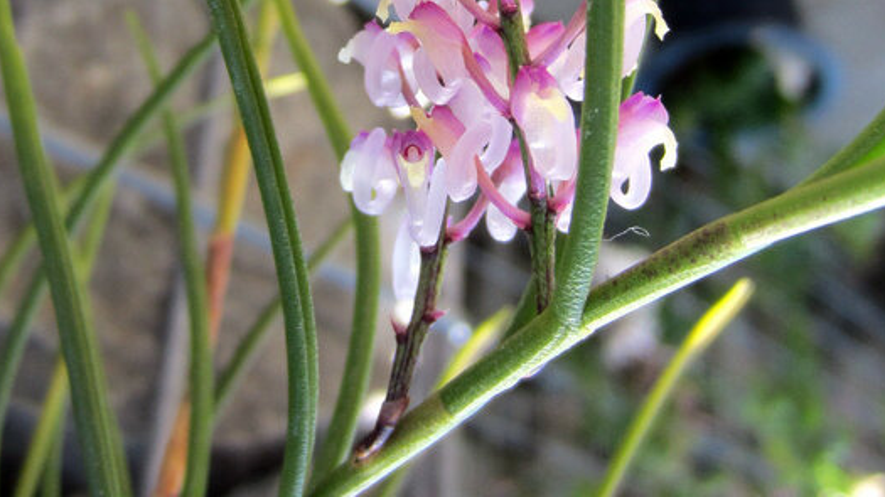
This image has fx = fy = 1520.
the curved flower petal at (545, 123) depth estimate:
11.6 centimeters
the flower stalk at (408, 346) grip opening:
0.2 centimeters
